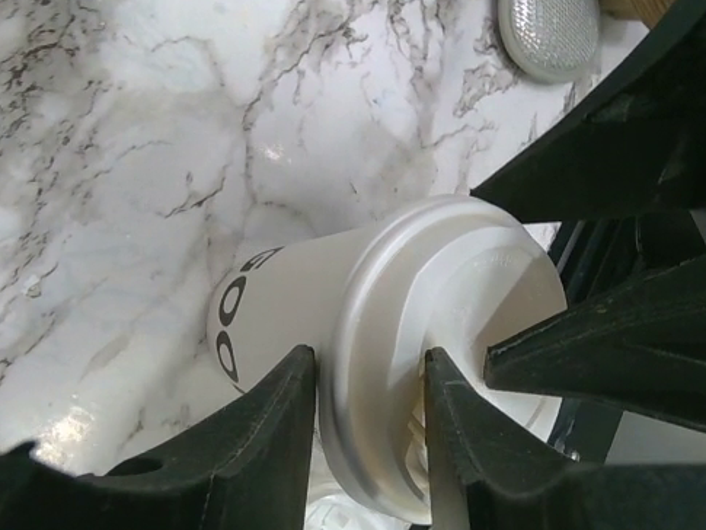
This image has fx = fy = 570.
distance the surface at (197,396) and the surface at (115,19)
14.1 centimetres
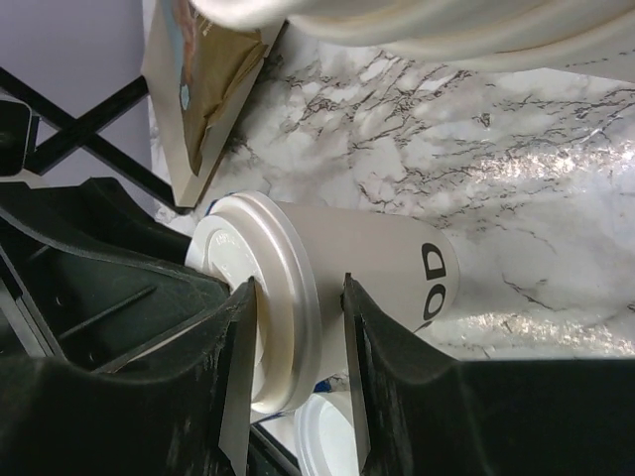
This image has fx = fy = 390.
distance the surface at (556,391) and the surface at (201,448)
6.2 centimetres
